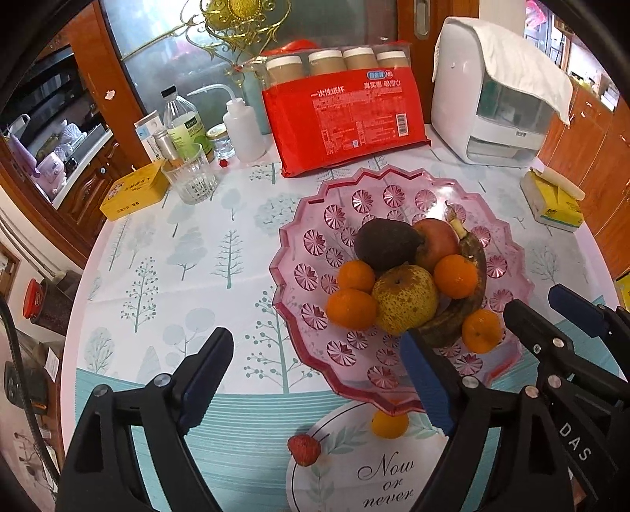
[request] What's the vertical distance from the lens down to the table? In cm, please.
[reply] roughly 25.6 centimeters
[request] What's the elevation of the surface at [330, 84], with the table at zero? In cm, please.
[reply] roughly 14.3 centimeters
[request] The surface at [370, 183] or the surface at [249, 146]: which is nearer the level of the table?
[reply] the surface at [249, 146]
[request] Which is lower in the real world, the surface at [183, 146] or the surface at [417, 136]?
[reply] the surface at [417, 136]
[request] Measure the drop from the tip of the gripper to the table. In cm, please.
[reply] roughly 12.7 centimeters
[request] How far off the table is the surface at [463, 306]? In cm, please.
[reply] roughly 4.6 centimeters
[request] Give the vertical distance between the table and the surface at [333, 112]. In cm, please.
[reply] roughly 10.2 centimeters
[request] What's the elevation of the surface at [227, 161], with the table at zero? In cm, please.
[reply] roughly 0.0 centimeters
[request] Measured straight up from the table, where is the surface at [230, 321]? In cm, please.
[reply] roughly 0.0 centimeters
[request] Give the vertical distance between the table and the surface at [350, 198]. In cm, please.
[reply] roughly 4.9 centimeters
